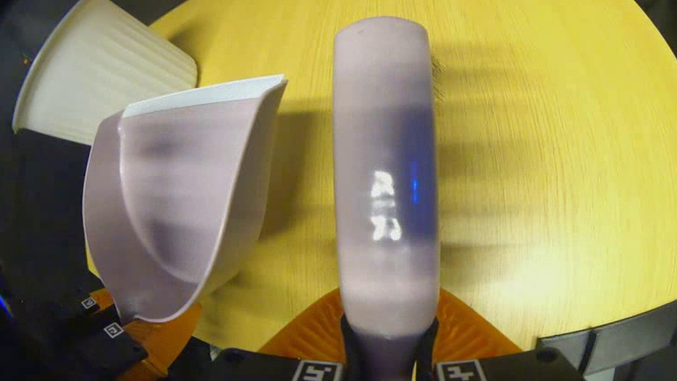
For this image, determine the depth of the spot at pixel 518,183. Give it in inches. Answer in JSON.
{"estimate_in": 9.0}
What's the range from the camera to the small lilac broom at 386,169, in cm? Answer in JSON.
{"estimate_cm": 8.8}
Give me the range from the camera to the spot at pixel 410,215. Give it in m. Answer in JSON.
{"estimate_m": 0.088}
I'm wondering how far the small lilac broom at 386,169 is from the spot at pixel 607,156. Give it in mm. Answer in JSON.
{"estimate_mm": 278}
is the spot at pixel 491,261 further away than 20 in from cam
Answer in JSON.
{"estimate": false}
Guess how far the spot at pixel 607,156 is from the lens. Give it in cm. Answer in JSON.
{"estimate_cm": 19.1}
